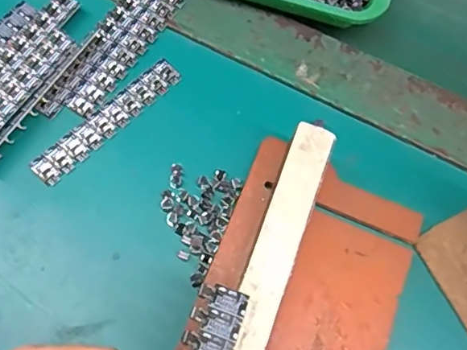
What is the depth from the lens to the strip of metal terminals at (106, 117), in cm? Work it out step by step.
Edge pixels: (38, 177), (173, 67)
Actual span across the view ~ 10.8 cm
Apparent span = sqrt((173 - 38)**2 + (177 - 67)**2) = 174 px
Focal length ~ 520 px
Distance = focal length * actual span / apparent span = 520 * 10.8 / 174 = 32.3 cm
